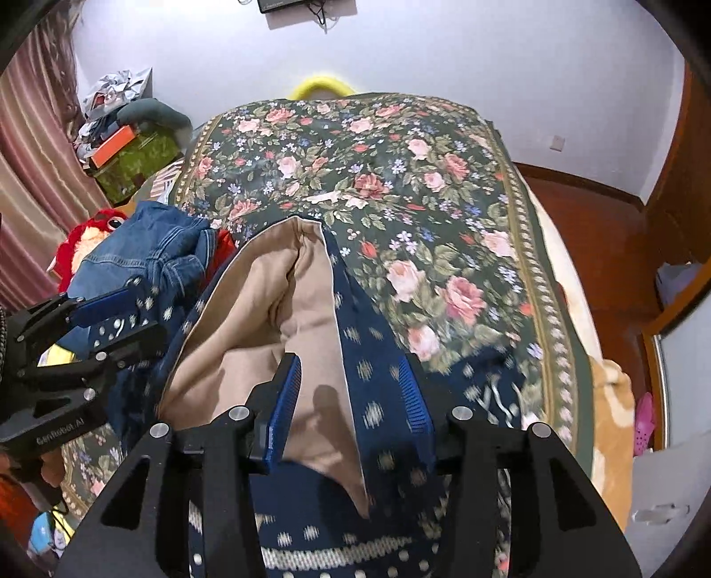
Question: Less than 200 millimetres from the camera: is that where the point at [309, 285] is?
A) No
B) Yes
Answer: A

Question: For this image, determine the depth of the point at [141, 174].
A) 957 millimetres
B) 603 millimetres
C) 379 millimetres
D) 239 millimetres
Answer: A

Question: Does the gap between the lens and the point at [551, 240] exceed 210 millimetres?
A) Yes
B) No
Answer: A

Question: What's the spatial distance between the point at [175, 405] and the point at [511, 340]?
A) 309 millimetres
B) 145 millimetres
C) 657 millimetres
Answer: A

